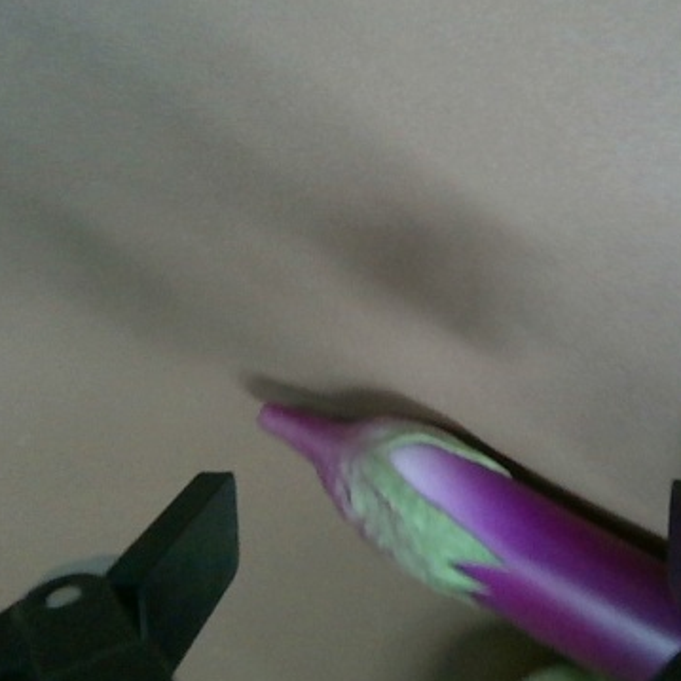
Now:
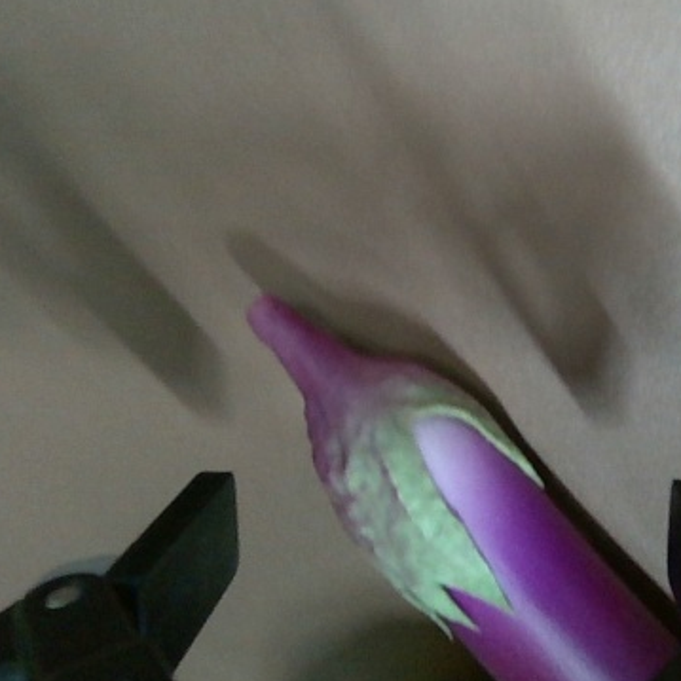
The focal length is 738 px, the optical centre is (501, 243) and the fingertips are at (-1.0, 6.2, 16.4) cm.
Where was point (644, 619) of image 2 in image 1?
[618, 547]
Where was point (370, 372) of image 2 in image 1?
[349, 430]
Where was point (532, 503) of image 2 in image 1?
[497, 485]
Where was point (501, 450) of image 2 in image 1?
[462, 455]
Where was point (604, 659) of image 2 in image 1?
[596, 585]
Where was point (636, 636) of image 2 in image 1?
[616, 562]
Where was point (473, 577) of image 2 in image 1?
[466, 548]
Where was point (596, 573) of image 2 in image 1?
[567, 523]
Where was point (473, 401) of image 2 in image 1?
[431, 427]
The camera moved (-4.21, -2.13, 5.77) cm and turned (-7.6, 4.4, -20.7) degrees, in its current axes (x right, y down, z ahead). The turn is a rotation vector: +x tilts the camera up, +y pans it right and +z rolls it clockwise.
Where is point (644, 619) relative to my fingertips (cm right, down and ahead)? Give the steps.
Same point in image 1: (618, 547)
Lens distortion: small
With the camera's turn undone = (618, 547) rotated by (7.6, -4.4, 20.7) degrees = (466, 449)
Parallax in x = 466 - 644 = -178 px
Pixels from centre = 466 - 501 = -35 px
Depth = (focal length * move right - pixels from centre * move ahead) / parallax = (738 * (-4.21) - (-35) * 5.77) / (-178) = (-3106.98 - (-201.95)) / (-178) = -2905.03 / (-178) = 16.3 cm
Right of the camera = (x - centre x) * depth / focal length = (644 - 501) * 16.3 / 738 = 3.2 cm
Down from the camera = (y - centre y) * depth / focal length = (619 - 243) * 16.3 / 738 = 8.3 cm
Offset = (right, down, depth) - fingertips = (3.2, 8.3, 16.3) - (-1.0, 6.2, 16.4) = (4.2, 2.1, -0.1) cm
If I closed now, would that point be between the fingertips? no
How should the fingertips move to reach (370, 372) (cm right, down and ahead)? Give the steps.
Same point in image 1: (349, 430)
Lens distortion: small
With the camera's turn undone = (349, 430) rotated by (7.6, -4.4, 20.7) degrees = (254, 258)
Parallax in x = 254 - 370 = -116 px
Pixels from centre = 254 - 501 = -247 px
Depth = (focal length * move right - pixels from centre * move ahead) / parallax = (738 * (-4.21) - (-247) * 5.77) / (-116) = (-3106.98 - (-1425.19)) / (-116) = -1681.79 / (-116) = 14.5 cm
Right of the camera = (x - centre x) * depth / focal length = (370 - 501) * 14.5 / 738 = -2.6 cm
Down from the camera = (y - centre y) * depth / focal length = (372 - 243) * 14.5 / 738 = 2.5 cm
Offset = (right, down, depth) - fingertips = (-2.6, 2.5, 14.5) - (-1.0, 6.2, 16.4) = (-1.6, -3.7, -1.9) cm
If I closed now, would that point be between the fingertips? no
